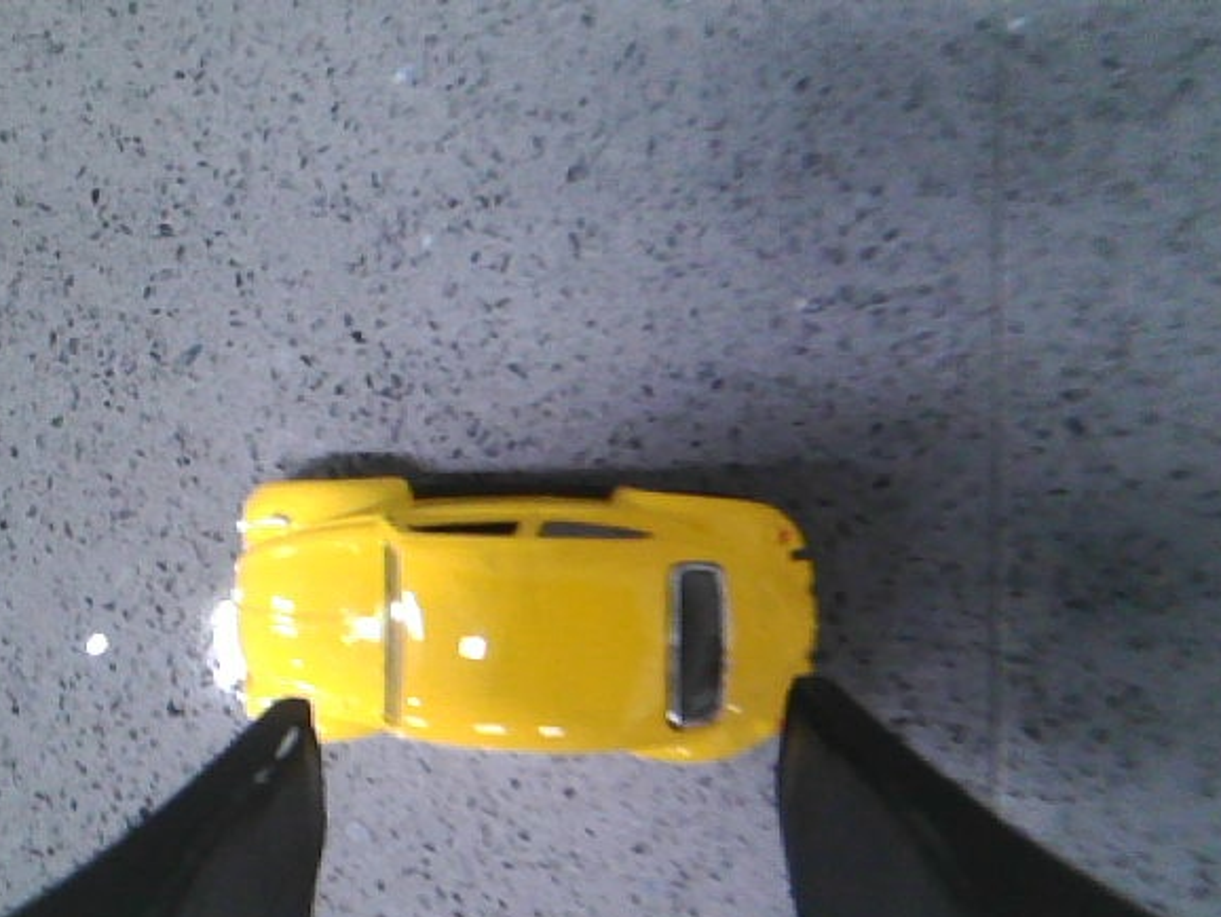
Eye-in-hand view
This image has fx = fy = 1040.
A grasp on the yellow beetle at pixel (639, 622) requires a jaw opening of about 0.042 m.
